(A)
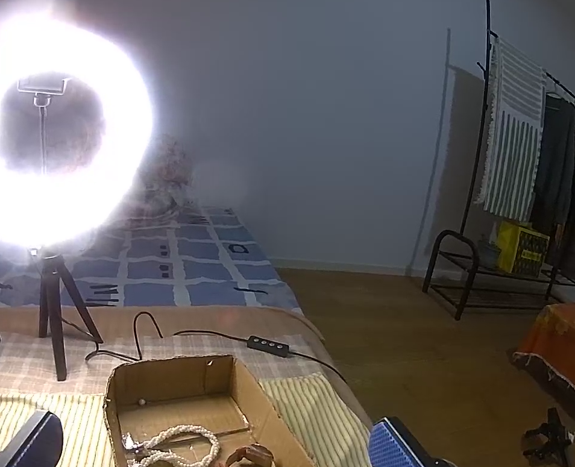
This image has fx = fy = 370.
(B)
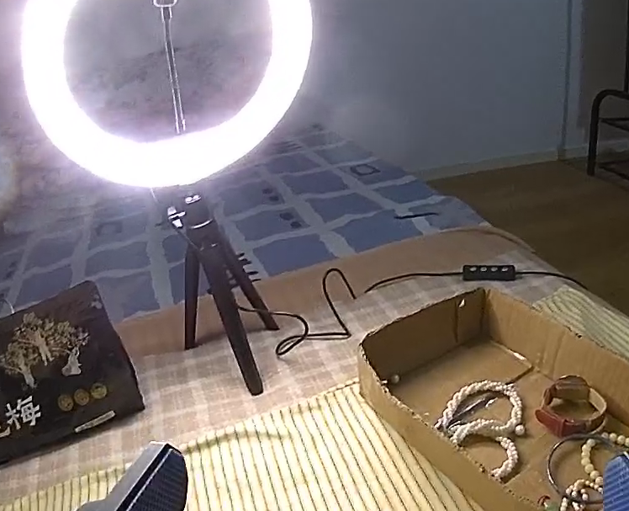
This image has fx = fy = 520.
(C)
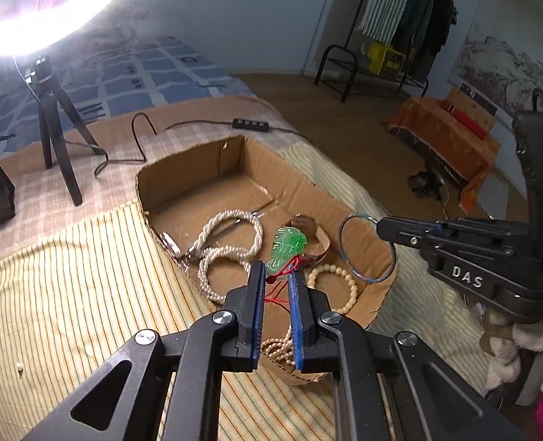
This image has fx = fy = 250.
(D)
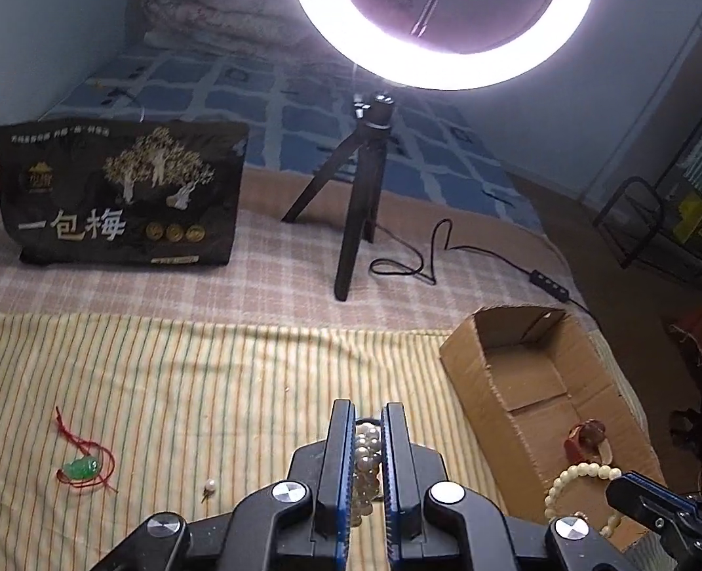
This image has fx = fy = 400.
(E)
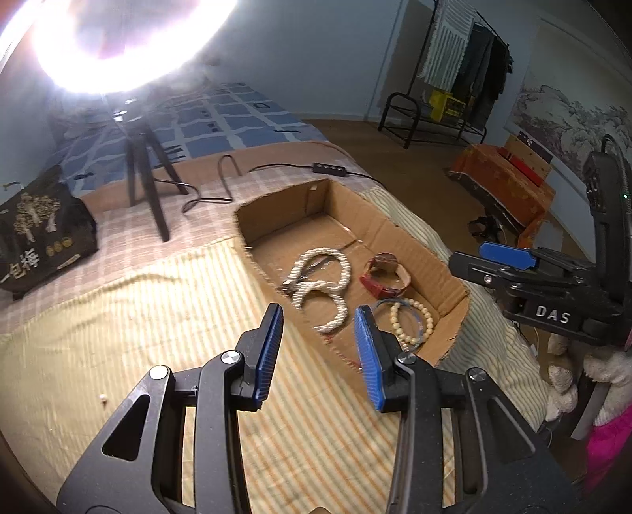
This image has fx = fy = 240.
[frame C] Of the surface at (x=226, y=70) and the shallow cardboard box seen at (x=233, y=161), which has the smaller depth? The shallow cardboard box seen at (x=233, y=161), I think.
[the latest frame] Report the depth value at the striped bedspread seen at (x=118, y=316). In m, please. Around 0.20m.
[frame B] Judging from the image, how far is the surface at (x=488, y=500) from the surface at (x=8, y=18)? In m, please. ~1.64m
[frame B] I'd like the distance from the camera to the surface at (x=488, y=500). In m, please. Approximately 0.33m.
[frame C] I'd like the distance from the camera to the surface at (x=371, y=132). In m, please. Roughly 1.39m from the viewpoint.
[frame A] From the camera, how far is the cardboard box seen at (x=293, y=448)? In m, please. The depth is 0.33m.
